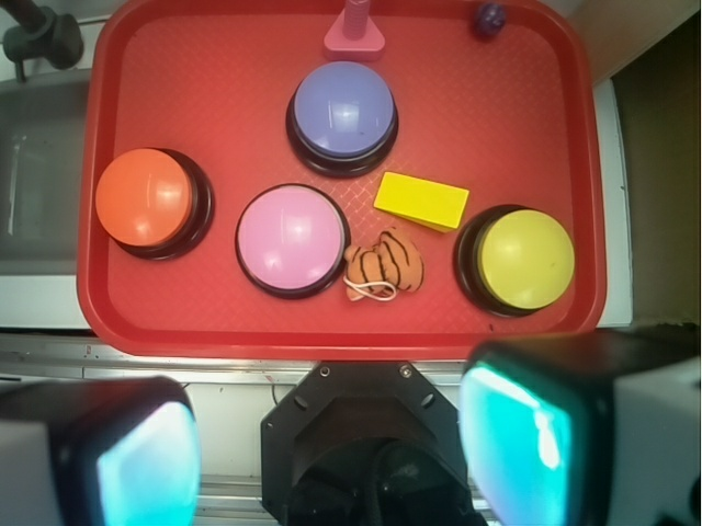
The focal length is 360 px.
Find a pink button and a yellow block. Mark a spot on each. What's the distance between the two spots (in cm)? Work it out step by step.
Pink button: at (293, 237), depth: about 26.1 cm
Yellow block: at (422, 202), depth: about 27.9 cm
Difference across the image: about 10.2 cm
Depth difference = 27.9 - 26.1 = 1.8 cm
Distance = sqrt(difference across the image^2 + depth difference^2) = sqrt(10.2^2 + 1.8^2) = 10.4 cm
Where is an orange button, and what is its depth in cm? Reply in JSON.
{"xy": [146, 197], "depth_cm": 26.8}
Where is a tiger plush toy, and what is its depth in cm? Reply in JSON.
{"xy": [384, 264], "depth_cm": 25.9}
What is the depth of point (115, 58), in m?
0.302
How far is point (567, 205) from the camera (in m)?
0.299
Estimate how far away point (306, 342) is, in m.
0.288
